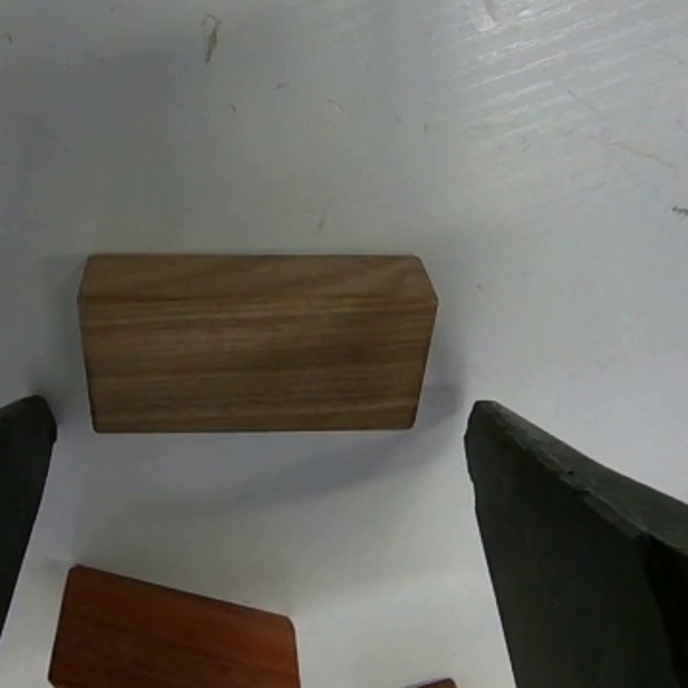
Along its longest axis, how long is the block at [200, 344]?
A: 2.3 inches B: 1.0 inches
A
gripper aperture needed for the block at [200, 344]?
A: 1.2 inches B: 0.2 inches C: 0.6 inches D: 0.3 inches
A
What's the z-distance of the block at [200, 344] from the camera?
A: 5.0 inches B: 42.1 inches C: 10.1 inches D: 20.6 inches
A
